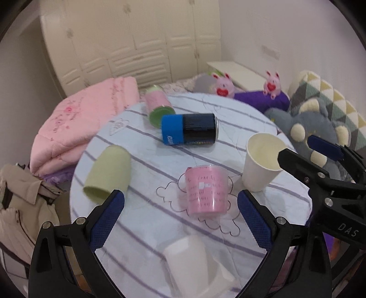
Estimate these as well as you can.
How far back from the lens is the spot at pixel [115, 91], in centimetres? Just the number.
101.7
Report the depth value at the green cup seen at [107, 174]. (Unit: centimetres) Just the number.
19.9
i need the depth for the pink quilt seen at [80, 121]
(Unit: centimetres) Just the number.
72.6
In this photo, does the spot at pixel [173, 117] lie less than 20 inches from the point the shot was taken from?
yep
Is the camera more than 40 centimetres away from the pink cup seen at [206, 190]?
nope
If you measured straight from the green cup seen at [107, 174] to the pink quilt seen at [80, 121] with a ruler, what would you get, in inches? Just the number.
30.6
